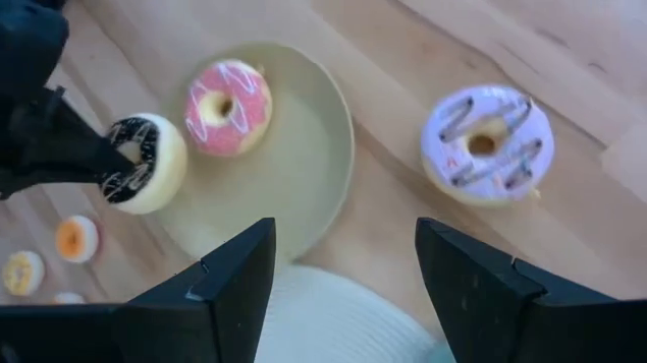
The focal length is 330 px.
**How far back from the lens is the spot at pixel (267, 52)? Round it. Don't use digits.**
Twenty-nine centimetres.

**What's the distance from my viewpoint to the spot at pixel (105, 219)? Round it. Don't use digits.**
Thirty-five centimetres.

**Quick one: depth of the purple-white donut at (486, 141)? Round it. Don't use digits.**
Twenty-three centimetres.

**Estimate the distance from the camera to the pink donut at (228, 104). Round it. Don't use digits.**
Twenty-eight centimetres.

**What's the spatial distance between the pink donut at (228, 104) and the purple-white donut at (486, 141)? Round it. Don't use digits.**
Twenty centimetres.

